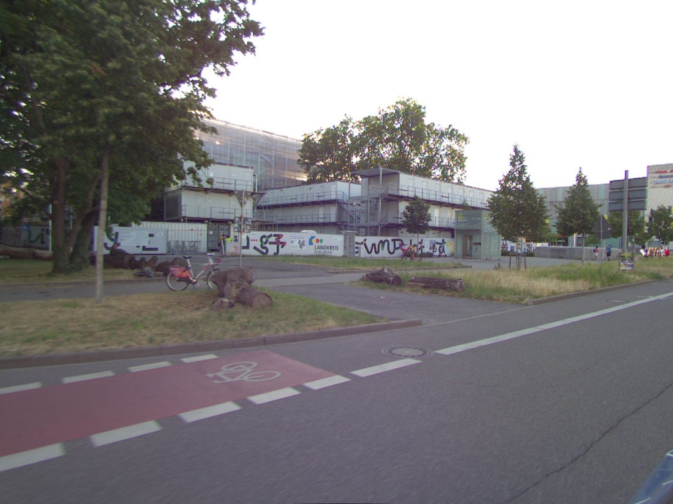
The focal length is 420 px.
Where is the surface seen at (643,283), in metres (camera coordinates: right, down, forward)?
(12.97, 1.28, 17.37)

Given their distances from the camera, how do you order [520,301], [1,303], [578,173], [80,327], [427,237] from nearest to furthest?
[80,327] → [1,303] → [520,301] → [578,173] → [427,237]

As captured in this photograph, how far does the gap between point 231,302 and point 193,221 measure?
111 feet

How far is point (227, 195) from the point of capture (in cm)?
4257

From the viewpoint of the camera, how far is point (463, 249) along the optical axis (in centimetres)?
3709

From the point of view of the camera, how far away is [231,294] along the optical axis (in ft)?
31.0

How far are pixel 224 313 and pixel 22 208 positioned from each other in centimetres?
4392

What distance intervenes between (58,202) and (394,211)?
3444 cm

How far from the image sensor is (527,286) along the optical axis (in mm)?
12756

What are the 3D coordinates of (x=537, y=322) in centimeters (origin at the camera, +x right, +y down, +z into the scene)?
(413, 139, 849)

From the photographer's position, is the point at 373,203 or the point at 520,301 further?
the point at 373,203

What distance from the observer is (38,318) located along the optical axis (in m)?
7.60

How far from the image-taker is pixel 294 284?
14.3 m

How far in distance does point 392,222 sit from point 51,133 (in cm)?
3678

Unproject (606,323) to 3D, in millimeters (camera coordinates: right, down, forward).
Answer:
(5495, 1395, 8386)

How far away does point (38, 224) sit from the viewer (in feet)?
142

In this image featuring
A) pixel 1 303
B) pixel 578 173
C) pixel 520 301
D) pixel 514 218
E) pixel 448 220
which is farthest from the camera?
pixel 448 220

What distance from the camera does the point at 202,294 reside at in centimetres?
1090

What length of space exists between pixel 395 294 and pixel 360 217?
3641cm

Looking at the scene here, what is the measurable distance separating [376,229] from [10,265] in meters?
32.9

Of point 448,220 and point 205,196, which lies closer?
point 205,196

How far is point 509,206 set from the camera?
20.1m
